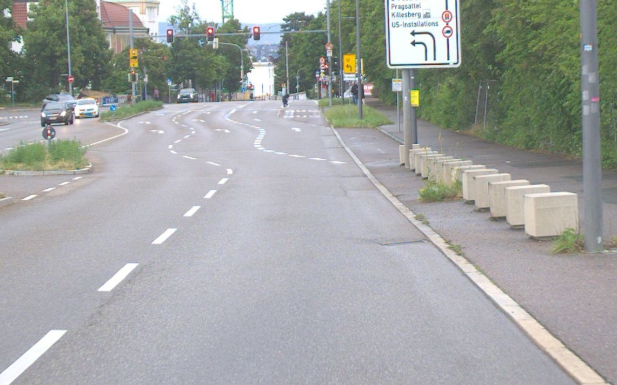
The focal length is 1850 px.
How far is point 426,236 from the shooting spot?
23027 millimetres

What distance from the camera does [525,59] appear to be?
49352 mm

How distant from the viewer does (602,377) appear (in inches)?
422

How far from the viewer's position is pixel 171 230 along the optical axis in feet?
78.3

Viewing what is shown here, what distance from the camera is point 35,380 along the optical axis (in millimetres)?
10907

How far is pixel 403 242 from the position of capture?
22.6 metres

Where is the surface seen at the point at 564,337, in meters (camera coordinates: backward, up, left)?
(-12.60, -0.98, -1.74)

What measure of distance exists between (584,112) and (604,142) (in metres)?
1.83

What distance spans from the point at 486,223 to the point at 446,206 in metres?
4.39

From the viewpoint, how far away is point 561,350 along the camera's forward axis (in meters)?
12.1

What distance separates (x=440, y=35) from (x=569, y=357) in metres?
32.7

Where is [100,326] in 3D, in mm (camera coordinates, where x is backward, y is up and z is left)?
(-13666, -978, 1531)

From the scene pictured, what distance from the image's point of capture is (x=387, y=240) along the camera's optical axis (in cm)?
2295

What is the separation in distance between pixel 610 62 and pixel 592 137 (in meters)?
8.79

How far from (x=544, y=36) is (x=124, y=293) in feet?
101

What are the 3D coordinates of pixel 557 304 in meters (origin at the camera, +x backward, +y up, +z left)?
(-14.56, -0.87, -1.95)

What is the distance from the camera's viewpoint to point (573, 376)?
1110 cm
